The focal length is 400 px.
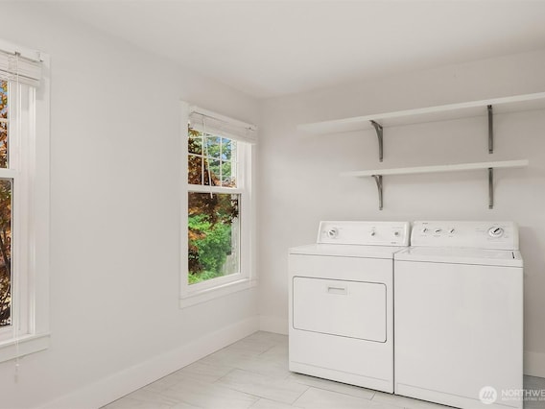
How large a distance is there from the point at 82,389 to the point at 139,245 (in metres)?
0.86

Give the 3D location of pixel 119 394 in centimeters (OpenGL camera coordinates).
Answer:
(-91, -113, -237)

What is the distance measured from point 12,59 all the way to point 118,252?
1.16 metres

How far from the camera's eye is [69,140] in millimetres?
2129

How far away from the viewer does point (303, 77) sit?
322cm

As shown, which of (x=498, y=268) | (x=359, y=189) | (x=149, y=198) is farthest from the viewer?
(x=359, y=189)

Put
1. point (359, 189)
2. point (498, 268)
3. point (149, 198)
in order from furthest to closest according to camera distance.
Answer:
point (359, 189)
point (149, 198)
point (498, 268)

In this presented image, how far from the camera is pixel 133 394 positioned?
2.42m

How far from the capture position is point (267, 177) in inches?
149

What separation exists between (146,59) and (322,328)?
6.97 feet

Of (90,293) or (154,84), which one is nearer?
(90,293)

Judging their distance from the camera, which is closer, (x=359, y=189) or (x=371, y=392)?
(x=371, y=392)

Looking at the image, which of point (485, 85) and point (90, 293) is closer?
point (90, 293)

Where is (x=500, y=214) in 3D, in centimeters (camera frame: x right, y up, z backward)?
(158, -7, -285)

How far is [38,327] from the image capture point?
1.96 m

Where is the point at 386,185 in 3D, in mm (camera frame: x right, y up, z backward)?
(905, 149, -3239)

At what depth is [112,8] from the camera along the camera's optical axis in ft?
6.82

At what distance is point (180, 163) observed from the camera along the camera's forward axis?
9.41 ft

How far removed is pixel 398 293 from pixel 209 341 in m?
1.51

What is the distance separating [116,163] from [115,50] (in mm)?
689

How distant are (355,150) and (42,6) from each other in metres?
2.38

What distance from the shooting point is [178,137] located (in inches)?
112

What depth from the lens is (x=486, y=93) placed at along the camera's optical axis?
2910 mm
